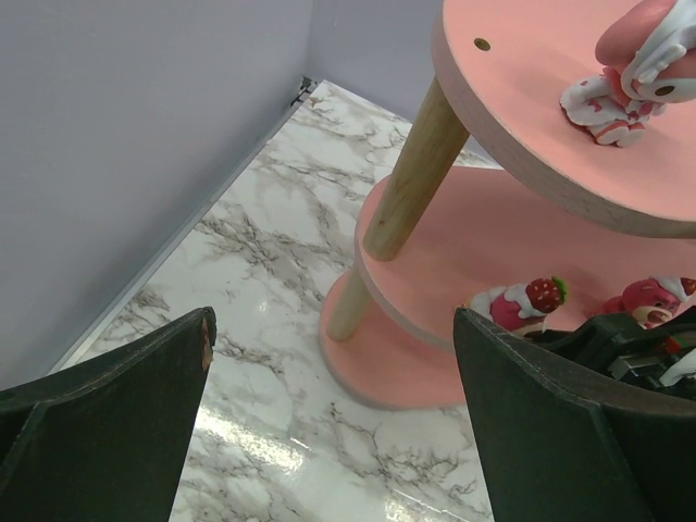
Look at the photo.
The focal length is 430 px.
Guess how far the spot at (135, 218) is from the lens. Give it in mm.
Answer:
About 462 millimeters
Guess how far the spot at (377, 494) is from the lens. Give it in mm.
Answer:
About 416 millimeters
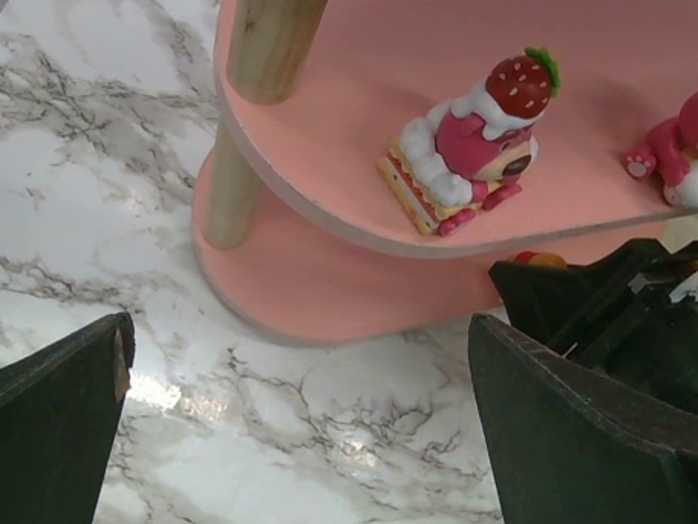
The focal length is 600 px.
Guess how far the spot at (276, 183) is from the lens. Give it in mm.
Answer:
About 239 millimeters
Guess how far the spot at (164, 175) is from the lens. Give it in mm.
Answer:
About 427 millimeters
